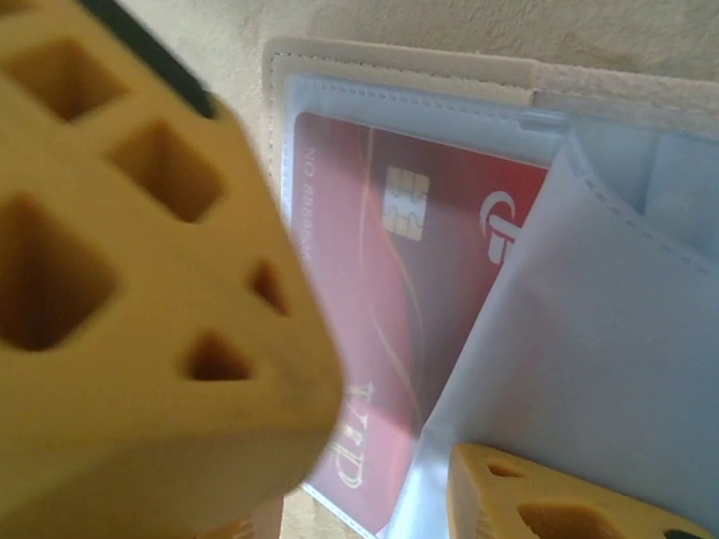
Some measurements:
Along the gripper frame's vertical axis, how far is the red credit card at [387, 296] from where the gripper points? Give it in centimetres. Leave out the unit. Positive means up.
2.5
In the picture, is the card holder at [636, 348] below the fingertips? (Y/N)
N.
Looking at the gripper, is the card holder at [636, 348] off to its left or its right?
right
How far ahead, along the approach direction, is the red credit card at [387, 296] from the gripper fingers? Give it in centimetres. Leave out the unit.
1.9
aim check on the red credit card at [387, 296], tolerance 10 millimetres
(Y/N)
N.
